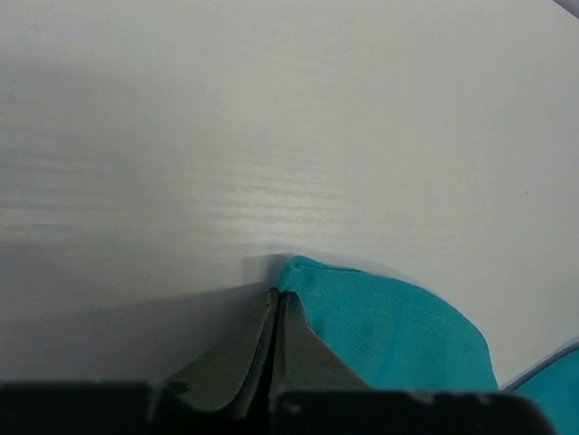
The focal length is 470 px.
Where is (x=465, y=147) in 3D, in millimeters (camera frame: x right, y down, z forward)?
(84, -33, 222)

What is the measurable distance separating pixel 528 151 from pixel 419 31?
0.11 metres

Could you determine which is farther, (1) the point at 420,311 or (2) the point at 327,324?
(1) the point at 420,311

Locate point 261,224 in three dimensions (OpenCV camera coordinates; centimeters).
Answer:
(-0.9, 0.2, 15.0)

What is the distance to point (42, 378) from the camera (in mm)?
112

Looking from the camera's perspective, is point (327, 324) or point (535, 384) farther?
point (535, 384)

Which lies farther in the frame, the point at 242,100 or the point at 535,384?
the point at 535,384

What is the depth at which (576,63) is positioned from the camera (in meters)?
0.30

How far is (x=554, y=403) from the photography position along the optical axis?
297 millimetres

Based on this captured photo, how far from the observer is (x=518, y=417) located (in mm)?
31

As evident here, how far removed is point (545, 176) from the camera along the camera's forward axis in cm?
27.5

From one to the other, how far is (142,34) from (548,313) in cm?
28.2

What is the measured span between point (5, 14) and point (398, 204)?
0.471 feet

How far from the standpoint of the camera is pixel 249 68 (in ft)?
0.48

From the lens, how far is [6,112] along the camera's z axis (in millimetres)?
107

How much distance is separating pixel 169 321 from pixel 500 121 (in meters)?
0.20

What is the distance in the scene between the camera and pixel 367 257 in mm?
182

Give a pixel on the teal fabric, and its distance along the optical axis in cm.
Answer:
[396, 336], 18.6 cm
